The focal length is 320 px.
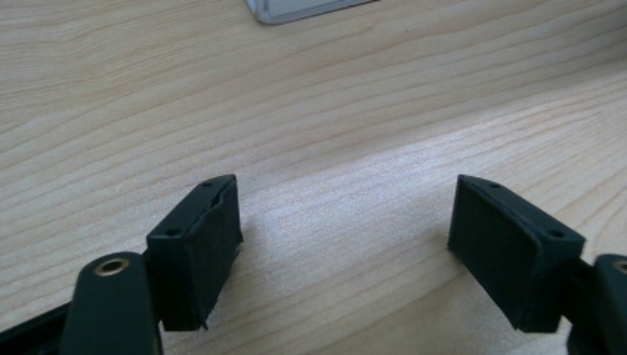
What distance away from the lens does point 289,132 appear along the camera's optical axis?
128mm

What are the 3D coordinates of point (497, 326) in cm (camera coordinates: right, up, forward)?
(5.4, -4.3, 9.3)

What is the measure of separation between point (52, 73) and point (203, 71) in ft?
0.226

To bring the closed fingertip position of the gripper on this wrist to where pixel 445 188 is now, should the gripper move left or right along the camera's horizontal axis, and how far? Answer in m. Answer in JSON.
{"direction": "right", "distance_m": 0.038}

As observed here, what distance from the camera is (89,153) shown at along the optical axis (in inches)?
4.86

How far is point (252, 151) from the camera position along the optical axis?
123 millimetres

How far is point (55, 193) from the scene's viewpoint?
0.115 meters

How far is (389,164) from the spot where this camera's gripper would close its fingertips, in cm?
2.3

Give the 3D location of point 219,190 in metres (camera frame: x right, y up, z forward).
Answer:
(-0.024, -0.003, 0.082)

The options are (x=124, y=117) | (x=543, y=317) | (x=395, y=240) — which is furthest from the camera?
(x=124, y=117)

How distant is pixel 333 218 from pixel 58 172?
0.104 metres

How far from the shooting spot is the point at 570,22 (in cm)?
16.0

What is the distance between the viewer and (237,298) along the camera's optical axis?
9.7 cm

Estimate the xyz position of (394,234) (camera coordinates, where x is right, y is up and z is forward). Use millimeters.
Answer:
(27, -19, 107)

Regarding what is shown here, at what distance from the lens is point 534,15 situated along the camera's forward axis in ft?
0.537

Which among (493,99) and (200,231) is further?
(493,99)

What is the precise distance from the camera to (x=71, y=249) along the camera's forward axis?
0.344 ft

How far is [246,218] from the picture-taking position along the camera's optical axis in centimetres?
11.0

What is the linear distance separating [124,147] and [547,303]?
0.461 feet

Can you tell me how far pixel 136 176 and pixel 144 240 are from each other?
26 mm

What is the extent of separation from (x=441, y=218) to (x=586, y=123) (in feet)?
0.257

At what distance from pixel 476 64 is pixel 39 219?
186 mm

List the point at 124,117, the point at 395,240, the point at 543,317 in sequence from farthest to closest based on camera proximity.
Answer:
the point at 124,117 → the point at 395,240 → the point at 543,317

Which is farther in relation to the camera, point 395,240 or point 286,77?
point 286,77

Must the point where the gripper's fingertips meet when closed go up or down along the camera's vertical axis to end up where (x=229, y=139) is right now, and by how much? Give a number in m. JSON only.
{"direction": "up", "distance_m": 0.022}

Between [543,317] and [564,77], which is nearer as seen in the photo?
[543,317]

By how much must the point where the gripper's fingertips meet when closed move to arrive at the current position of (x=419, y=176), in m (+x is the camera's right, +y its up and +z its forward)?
(0.029, 0.008, 0.004)
